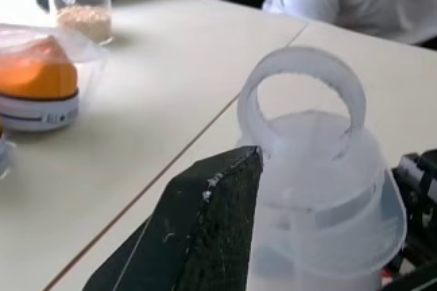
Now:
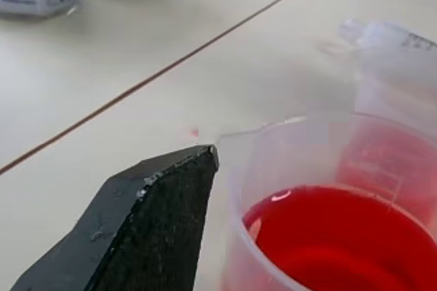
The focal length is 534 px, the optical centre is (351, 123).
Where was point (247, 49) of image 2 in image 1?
hidden
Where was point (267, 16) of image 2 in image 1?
[209, 137]
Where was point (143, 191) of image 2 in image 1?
on the gripper
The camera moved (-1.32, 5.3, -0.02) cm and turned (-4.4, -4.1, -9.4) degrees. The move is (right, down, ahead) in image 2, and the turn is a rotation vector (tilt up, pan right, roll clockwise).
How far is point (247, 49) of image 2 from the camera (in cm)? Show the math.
Same point in image 1: hidden, so can't triangulate
Depth ~ 41.9 cm
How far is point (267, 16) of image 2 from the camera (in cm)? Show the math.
Same point in image 1: (209, 137)
Lens distortion: small
With the camera's turn undone = (209, 137) rotated by (4.4, 4.1, 9.4) degrees = (252, 76)
Parallax in y = 76 - 16 = 60 px
Pixels from centre = 76 - 123 = -47 px
Depth = (focal length * move down - pixels from centre * move ahead) / parallax = (534 * 5.3 - (-47) * (-0.02)) / 60 = (2830.2 - 0.94) / 60 = 2829.26 / 60 = 47.2 cm
